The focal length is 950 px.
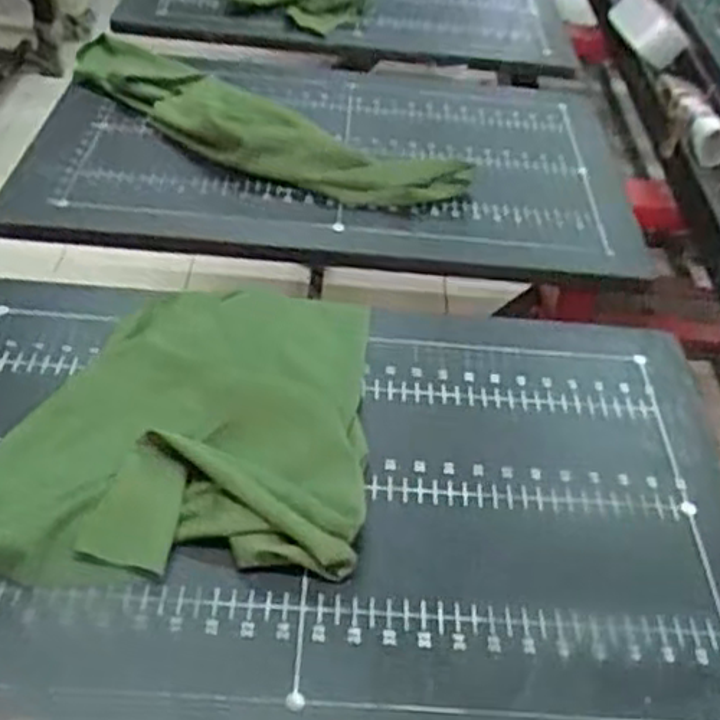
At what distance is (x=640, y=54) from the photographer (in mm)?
1194

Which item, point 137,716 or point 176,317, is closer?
point 137,716

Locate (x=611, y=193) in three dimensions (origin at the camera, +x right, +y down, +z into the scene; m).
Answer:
(0.262, -0.173, 0.984)

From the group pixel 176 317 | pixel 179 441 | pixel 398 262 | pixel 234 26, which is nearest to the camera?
pixel 179 441

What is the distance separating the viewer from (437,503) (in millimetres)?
614

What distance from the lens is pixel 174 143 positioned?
0.94m

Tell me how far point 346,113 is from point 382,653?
67.1 centimetres

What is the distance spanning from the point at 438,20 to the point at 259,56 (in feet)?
0.91

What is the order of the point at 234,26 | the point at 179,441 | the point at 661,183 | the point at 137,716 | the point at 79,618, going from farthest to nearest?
the point at 234,26
the point at 661,183
the point at 179,441
the point at 79,618
the point at 137,716

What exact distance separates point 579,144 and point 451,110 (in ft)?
0.47

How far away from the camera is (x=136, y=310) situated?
733mm

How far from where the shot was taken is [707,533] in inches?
24.44

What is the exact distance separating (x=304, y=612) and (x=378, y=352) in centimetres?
23.9

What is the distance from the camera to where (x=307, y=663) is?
51.6cm

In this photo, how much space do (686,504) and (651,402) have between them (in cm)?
10.1

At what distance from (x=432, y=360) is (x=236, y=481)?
20.1cm

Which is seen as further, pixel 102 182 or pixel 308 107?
pixel 308 107

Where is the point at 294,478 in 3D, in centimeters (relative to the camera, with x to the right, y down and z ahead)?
(-4.0, 7.3, 58.5)

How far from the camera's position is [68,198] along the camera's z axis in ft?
2.83

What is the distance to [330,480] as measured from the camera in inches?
23.12

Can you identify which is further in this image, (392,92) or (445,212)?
(392,92)

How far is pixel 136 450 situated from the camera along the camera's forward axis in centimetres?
60.1

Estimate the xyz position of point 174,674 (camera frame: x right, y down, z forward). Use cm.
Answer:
(-9.9, 16.8, 50.5)
